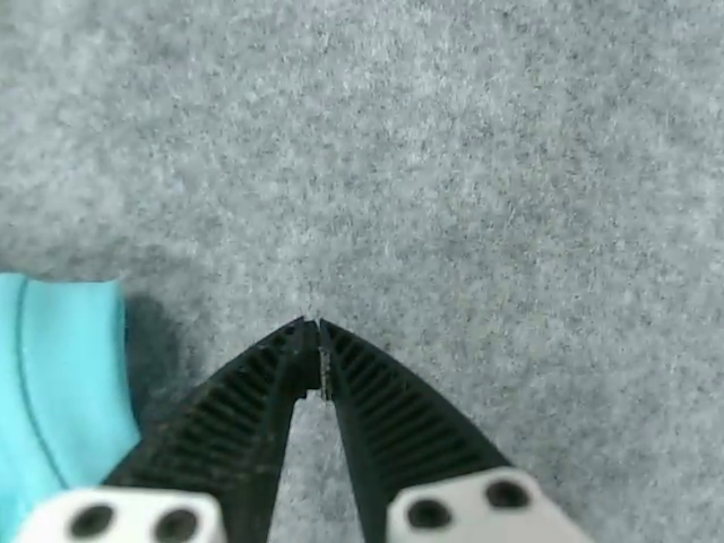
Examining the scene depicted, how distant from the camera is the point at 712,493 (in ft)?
0.583

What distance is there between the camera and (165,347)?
0.136 metres

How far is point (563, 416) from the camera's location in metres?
0.162

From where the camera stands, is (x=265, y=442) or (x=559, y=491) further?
(x=559, y=491)

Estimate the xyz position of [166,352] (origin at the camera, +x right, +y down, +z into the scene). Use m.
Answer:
(-0.050, 0.023, 0.136)

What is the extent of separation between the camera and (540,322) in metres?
0.158

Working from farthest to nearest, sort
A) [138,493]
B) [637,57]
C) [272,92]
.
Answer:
[637,57]
[272,92]
[138,493]

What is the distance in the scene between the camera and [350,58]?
143 mm

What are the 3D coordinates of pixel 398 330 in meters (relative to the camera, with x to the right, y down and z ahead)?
(0.012, 0.019, 0.149)

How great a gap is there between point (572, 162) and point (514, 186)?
0.069ft

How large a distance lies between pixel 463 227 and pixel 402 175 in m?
0.024

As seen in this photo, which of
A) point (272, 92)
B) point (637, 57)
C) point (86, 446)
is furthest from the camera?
point (637, 57)

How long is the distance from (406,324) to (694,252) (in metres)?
0.101

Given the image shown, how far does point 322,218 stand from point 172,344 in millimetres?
52

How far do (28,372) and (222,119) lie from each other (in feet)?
0.246

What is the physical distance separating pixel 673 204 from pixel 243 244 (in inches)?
5.39

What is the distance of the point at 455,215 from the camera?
15.1 centimetres

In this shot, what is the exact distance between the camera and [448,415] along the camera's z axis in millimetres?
96

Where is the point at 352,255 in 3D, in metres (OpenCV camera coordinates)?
(-0.001, -0.002, 0.145)

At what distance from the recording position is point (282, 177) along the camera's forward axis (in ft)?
0.460

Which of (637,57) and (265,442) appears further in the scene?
(637,57)

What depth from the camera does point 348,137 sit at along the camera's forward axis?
0.144 metres
